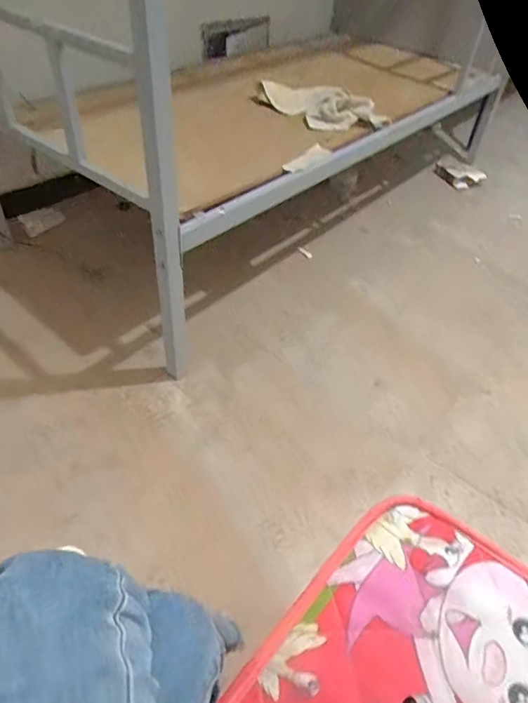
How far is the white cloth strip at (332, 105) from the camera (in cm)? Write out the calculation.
Edge pixels: (267, 104), (387, 117)
True size ≈ 34.7 cm
Size in the image = √((387 - 267)² + (117 - 104)²) = 121 px
Focal length ≈ 480 px
Distance = focal length · true size / size in the image = 480 · 34.7 / 121 = 137.7 cm
